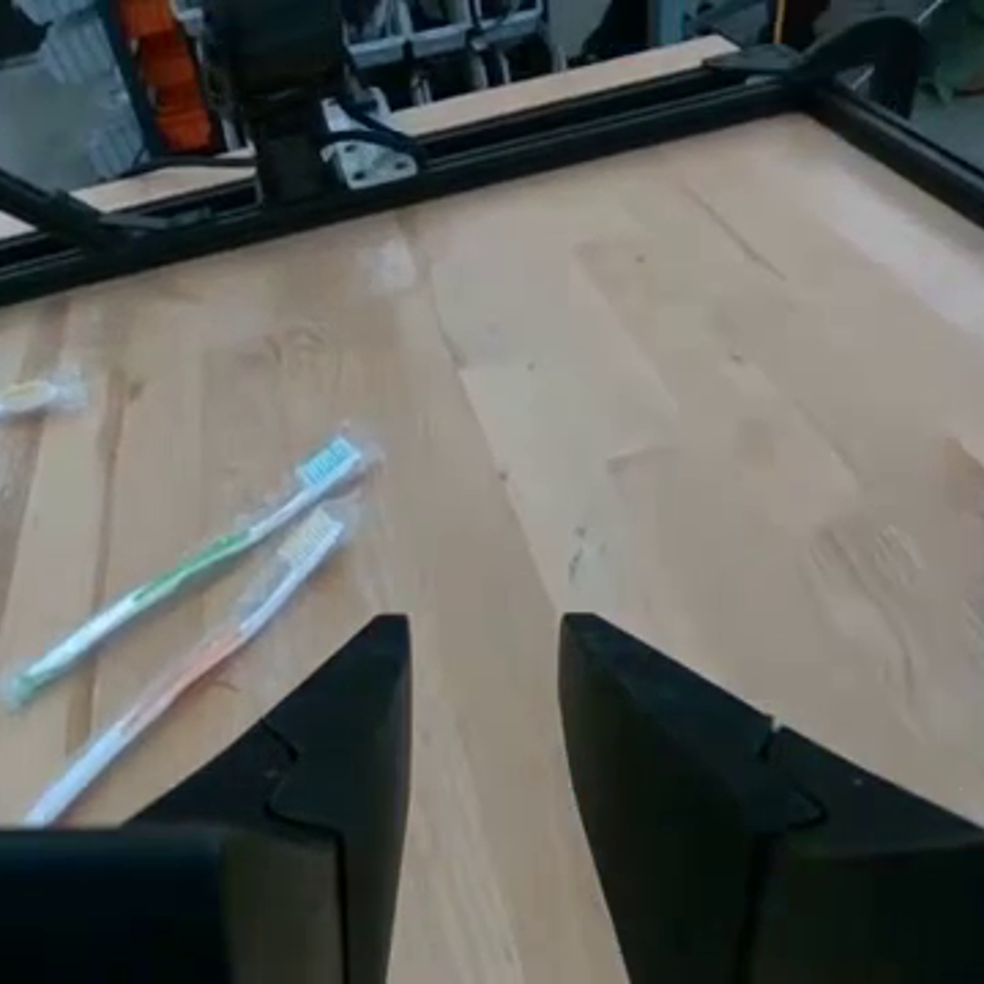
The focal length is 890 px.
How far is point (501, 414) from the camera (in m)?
0.437
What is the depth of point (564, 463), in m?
0.403
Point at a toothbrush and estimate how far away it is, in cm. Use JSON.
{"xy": [343, 460], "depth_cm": 42.0}
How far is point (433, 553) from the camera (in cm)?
37.7
